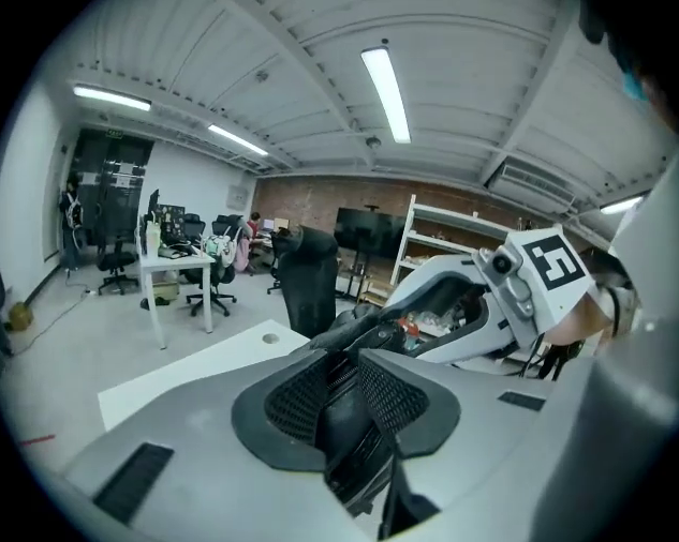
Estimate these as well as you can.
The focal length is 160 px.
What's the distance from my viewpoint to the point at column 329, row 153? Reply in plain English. Seen from the camera, the point at column 329, row 153 lies at a depth of 2.91 m.
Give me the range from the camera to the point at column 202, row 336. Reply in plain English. The depth at the point at column 202, row 336 is 1.24 m.
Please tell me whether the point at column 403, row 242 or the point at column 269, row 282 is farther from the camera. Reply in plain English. Between the point at column 269, row 282 and the point at column 403, row 242, the one that lies farther from the camera is the point at column 269, row 282.
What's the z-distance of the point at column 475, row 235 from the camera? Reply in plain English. The point at column 475, row 235 lies at roughly 2.18 m from the camera.
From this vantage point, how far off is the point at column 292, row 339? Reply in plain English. The camera sees the point at column 292, row 339 at a depth of 0.53 m.
